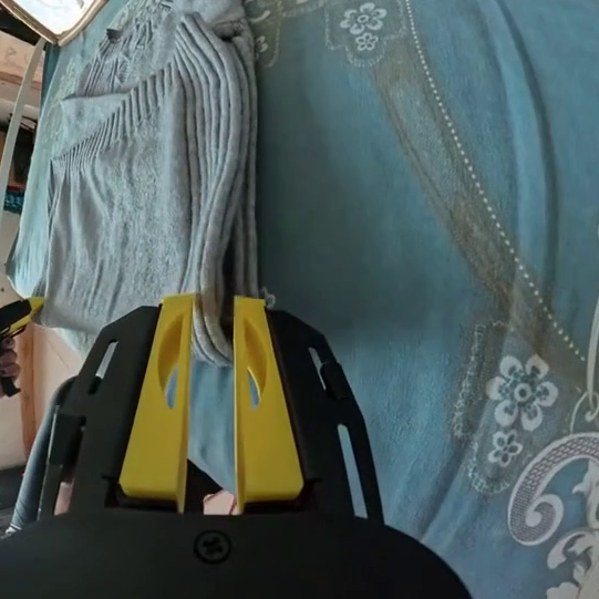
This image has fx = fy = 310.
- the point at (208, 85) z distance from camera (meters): 0.228
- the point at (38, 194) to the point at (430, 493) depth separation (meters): 0.429
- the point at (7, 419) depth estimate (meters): 2.063
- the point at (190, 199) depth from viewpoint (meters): 0.235
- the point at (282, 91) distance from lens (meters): 0.214
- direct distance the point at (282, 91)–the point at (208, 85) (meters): 0.071
